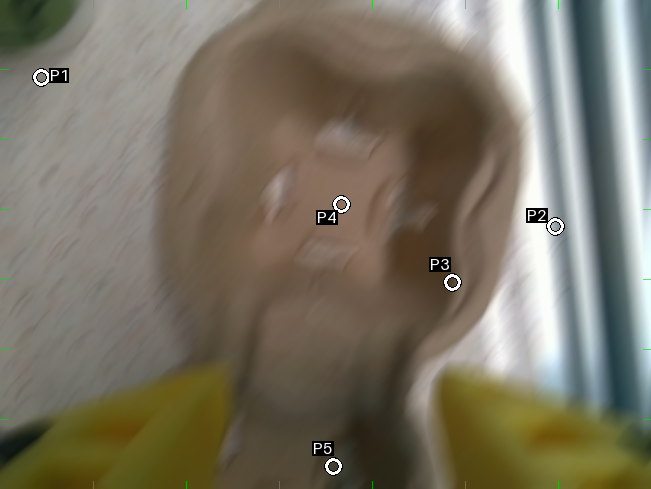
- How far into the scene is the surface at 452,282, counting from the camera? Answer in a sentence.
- The camera sees the surface at 452,282 at a depth of 122 mm.
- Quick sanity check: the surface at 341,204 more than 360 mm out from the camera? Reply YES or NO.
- NO
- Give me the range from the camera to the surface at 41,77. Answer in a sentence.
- The camera sees the surface at 41,77 at a depth of 158 mm.
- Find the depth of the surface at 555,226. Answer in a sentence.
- The surface at 555,226 sits 158 mm from the camera.
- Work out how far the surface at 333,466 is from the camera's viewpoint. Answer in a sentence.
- The z-distance from the camera to the surface at 333,466 is 164 mm.
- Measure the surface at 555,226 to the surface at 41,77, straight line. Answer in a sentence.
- The real-world distance between the surface at 555,226 and the surface at 41,77 is approximately 216 mm.
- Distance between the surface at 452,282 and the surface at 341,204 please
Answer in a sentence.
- The segment joining the surface at 452,282 and the surface at 341,204 has a length of 56 mm.
